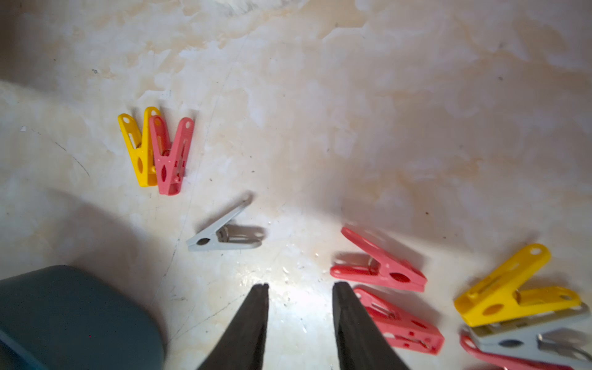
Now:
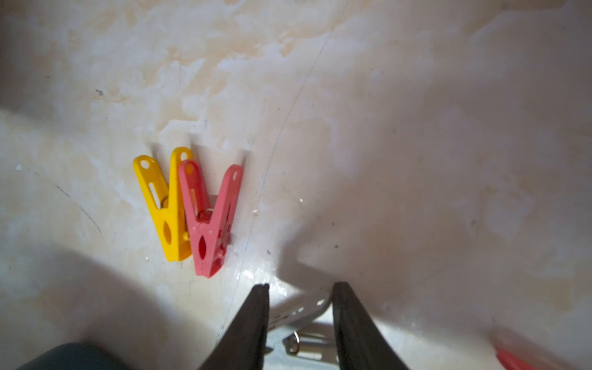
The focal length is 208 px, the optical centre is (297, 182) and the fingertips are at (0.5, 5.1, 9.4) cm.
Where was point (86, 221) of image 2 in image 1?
[78, 168]
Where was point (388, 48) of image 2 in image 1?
[279, 46]
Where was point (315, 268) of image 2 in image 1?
[240, 187]
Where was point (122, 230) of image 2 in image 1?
[107, 173]
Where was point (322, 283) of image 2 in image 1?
[244, 197]
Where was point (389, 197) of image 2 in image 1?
[283, 137]
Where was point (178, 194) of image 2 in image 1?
[148, 138]
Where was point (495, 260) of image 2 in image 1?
[340, 171]
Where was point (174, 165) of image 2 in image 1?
[146, 118]
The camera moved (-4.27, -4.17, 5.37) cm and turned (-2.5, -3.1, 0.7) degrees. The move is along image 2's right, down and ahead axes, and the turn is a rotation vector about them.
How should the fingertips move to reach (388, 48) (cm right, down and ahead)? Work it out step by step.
Same point in image 1: (279, 46)
Lens distortion: small
Corrected for the turn = (279, 46) rotated by (2.5, 3.1, -0.7) degrees = (288, 33)
Parallax in x = 288 − 388 = -100 px
Pixels from centre = 288 − 297 = -9 px
Depth = (focal length × move right − pixels from centre × move ahead) / parallax = (208 × (-4.27) − (-9) × 5.37) / (-100) = (-888.16 − (-48.33)) / (-100) = -839.83 / (-100) = 8.4 cm
Right of the camera ≈ 3.7 cm
Down from the camera ≈ -5.1 cm
From the fingertips = (right, down, depth) − fingertips = (3.7, -5.1, 8.4) − (0.5, 5.1, 9.4) = (3.2, -10.2, -1.0) cm
Between the fingers? no
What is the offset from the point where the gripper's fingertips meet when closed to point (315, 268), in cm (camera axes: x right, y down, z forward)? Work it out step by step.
Same point in image 1: (240, 187)
Lens distortion: small
Corrected for the turn = (240, 187) rotated by (2.5, 3.1, -0.7) degrees = (252, 179)
Parallax in y = 179 − 268 = -89 px
Pixels from centre = 179 − 182 = -3 px
Depth = (focal length × move down − pixels from centre × move ahead) / parallax = (208 × (-4.17) − (-3) × 5.37) / (-89) = (-867.36 − (-16.11)) / (-89) = -851.25 / (-89) = 9.6 cm
Right of the camera ≈ 0.8 cm
Down from the camera ≈ 3.7 cm
From the fingertips = (right, down, depth) − fingertips = (0.8, 3.7, 9.6) − (0.5, 5.1, 9.4) = (0.3, -1.4, 0.2) cm
Between the fingers? maybe
